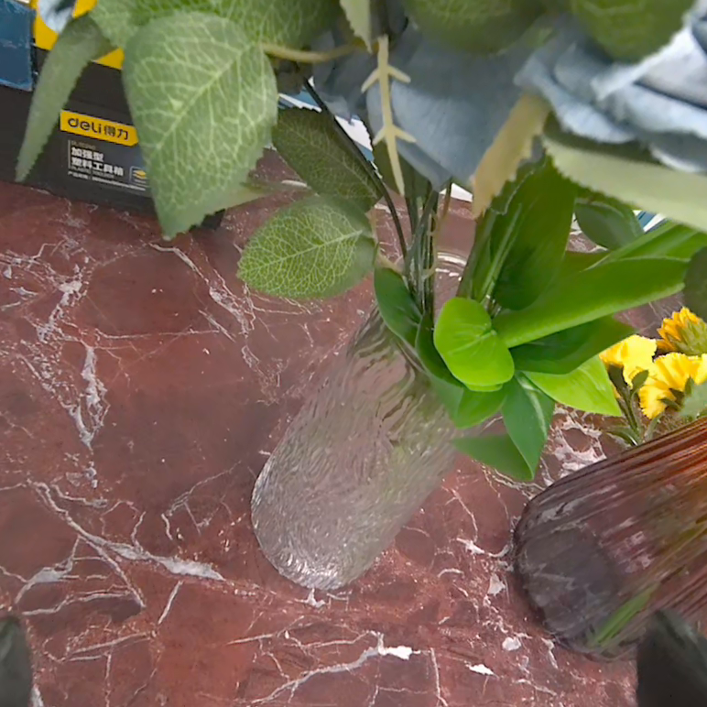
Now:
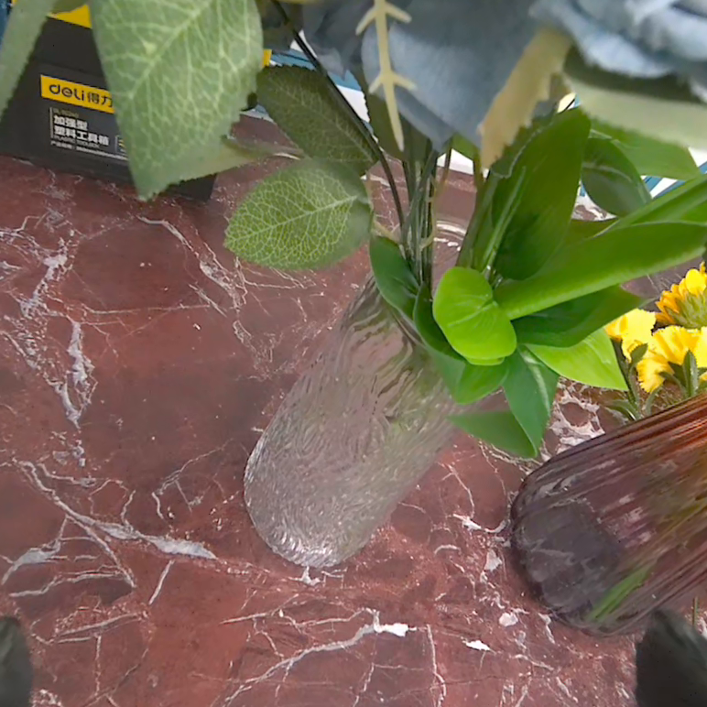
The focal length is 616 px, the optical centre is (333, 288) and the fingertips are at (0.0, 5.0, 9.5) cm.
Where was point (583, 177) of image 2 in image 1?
[577, 212]
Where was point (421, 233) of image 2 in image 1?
[423, 265]
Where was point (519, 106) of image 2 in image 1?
[506, 162]
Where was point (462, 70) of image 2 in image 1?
[459, 120]
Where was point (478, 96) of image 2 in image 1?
[473, 144]
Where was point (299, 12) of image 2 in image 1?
[309, 67]
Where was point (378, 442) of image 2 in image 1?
[382, 465]
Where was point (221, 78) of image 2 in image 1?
[240, 131]
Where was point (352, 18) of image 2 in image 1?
[357, 74]
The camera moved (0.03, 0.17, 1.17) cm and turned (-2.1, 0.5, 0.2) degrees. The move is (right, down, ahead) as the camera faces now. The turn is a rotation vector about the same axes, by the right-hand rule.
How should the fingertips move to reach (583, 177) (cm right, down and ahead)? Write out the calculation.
Match in image 1: (577, 212)
Lens distortion: small, but non-square pixels can throw off triangulation
Depth by eye ≈ 21.1 cm
Right of the camera ≈ 8.6 cm
Down from the camera ≈ -3.6 cm
From the fingertips = (right, down, depth) - fingertips = (8.6, -3.6, 21.1) - (0.0, 5.0, 9.5) = (8.6, -8.6, 11.6) cm
Between the fingers? no
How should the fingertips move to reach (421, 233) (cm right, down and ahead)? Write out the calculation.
Match in image 1: (423, 265)
Lens distortion: small, but non-square pixels can throw off triangulation
Depth by eye ≈ 20.6 cm
Right of the camera ≈ 3.0 cm
Down from the camera ≈ -1.7 cm
From the fingertips = (right, down, depth) - fingertips = (3.0, -1.7, 20.6) - (0.0, 5.0, 9.5) = (3.0, -6.7, 11.1) cm
Between the fingers? no
